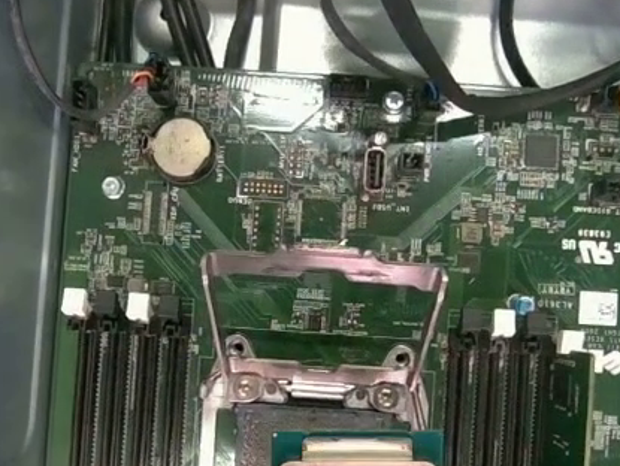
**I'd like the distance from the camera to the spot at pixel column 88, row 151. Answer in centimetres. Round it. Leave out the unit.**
21

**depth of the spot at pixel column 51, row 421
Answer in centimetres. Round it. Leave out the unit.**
20

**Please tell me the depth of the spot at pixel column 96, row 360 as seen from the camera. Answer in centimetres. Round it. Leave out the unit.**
20

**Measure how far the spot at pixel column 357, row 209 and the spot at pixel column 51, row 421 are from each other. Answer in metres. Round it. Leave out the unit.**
0.13

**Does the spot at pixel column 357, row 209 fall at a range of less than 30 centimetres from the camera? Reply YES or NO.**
YES

